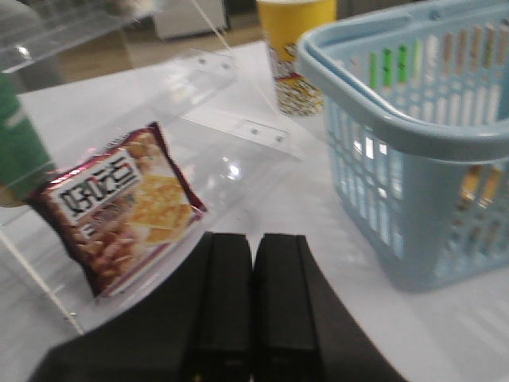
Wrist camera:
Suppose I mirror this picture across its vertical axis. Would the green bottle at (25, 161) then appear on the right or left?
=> right
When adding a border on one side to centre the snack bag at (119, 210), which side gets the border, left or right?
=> left
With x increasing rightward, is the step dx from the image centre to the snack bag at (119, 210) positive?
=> no
